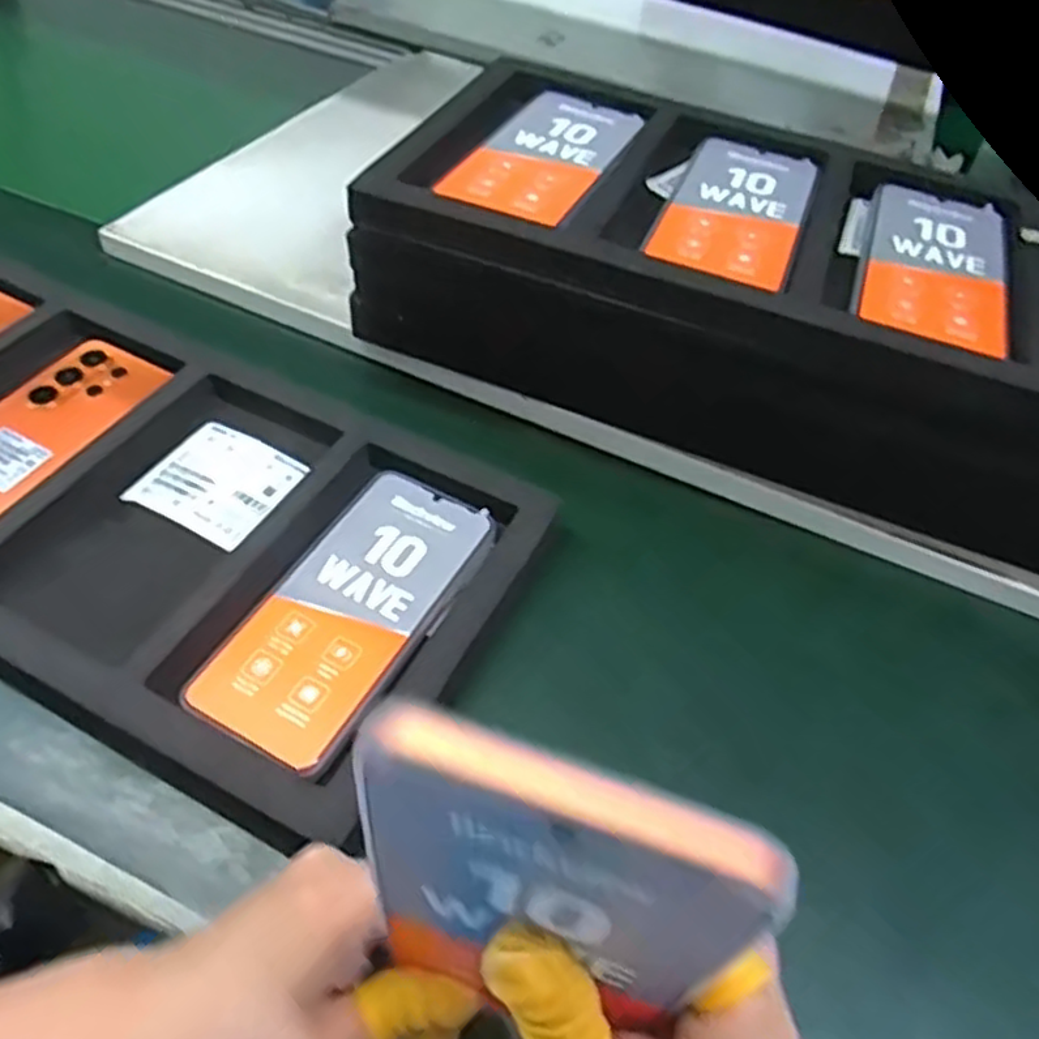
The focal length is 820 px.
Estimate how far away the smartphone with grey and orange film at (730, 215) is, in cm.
47.9
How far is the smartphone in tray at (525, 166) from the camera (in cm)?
50.1
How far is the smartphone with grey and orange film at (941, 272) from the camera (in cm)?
46.3
